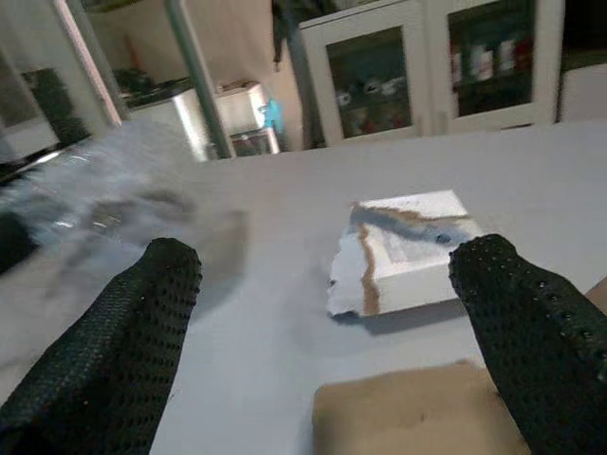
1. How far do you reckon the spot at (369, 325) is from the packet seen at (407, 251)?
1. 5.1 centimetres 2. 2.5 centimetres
1
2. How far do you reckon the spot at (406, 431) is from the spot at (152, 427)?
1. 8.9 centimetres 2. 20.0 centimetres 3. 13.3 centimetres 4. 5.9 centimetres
3
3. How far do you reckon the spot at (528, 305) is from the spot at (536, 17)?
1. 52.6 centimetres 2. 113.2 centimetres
2
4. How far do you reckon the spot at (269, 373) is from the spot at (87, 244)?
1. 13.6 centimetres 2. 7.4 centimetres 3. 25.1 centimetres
1
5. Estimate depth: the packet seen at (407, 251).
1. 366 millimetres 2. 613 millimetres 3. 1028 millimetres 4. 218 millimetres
4
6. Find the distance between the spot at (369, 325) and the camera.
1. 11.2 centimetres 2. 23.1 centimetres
2
